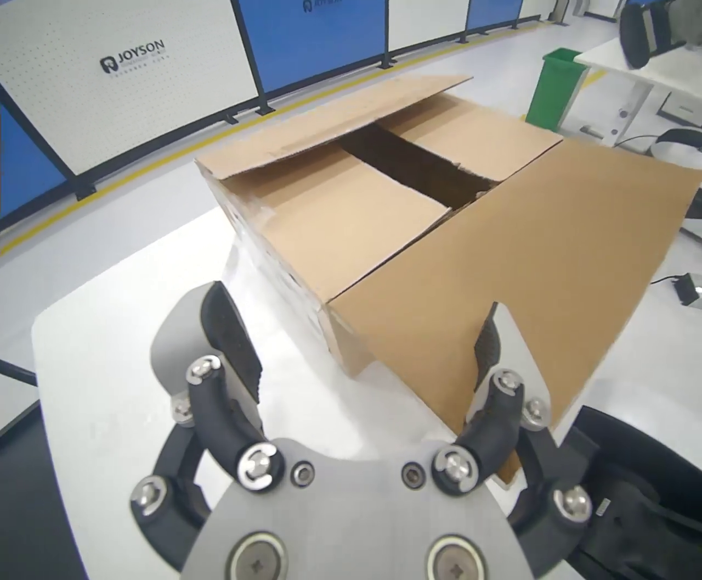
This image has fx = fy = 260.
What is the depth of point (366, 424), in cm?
26.8
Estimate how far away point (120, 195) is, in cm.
168.5
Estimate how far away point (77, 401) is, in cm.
29.4
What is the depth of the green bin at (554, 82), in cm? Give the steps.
Actual size ~ 24.2 cm
Opposite edges: (537, 82), (576, 95)
Apparent size = sqrt((576 - 537)**2 + (95 - 82)**2) = 41 px
Depth = focal length * actual size / apparent size = 260 * 24.2 / 41 = 153.5 cm
